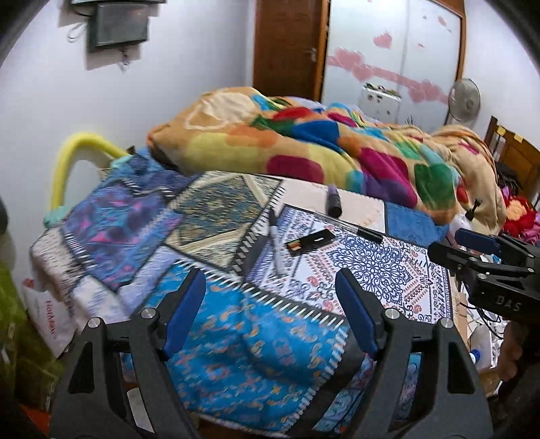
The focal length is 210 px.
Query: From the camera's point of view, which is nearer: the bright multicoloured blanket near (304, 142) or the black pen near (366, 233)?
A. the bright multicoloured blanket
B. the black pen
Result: B
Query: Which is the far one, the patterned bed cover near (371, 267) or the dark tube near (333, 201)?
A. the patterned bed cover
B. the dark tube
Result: B
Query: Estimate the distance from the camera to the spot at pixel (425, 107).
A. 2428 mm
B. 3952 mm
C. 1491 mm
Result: C
